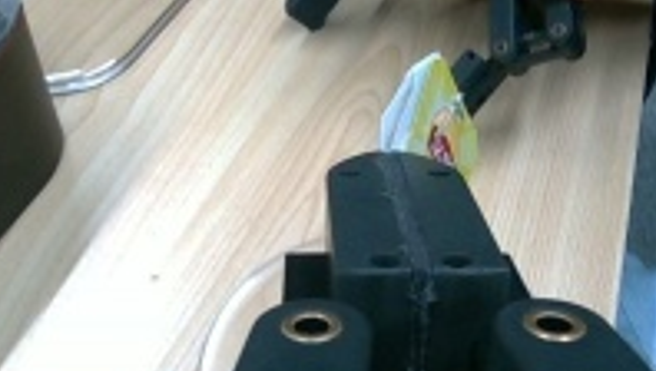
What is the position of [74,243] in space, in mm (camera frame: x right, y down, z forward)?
(-94, 22, 266)

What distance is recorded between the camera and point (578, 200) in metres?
0.290

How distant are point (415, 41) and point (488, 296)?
0.934 feet

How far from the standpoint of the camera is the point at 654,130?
124.6 centimetres

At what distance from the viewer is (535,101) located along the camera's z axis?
33.0cm

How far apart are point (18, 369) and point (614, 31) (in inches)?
12.42

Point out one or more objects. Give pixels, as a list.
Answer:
- small yellow packet (432, 114)

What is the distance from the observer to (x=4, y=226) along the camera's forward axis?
26.7 cm

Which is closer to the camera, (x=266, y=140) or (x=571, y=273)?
(x=571, y=273)

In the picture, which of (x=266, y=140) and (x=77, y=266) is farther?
(x=266, y=140)

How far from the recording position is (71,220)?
27.3cm

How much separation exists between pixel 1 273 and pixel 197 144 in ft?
0.302

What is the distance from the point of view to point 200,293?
25.2 cm

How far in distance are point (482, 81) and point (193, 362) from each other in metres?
0.154

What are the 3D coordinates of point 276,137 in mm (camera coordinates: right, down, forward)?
(-22, -20, 308)

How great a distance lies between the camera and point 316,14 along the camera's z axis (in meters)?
0.354

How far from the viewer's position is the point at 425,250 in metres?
0.093

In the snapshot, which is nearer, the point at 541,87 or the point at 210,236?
the point at 210,236
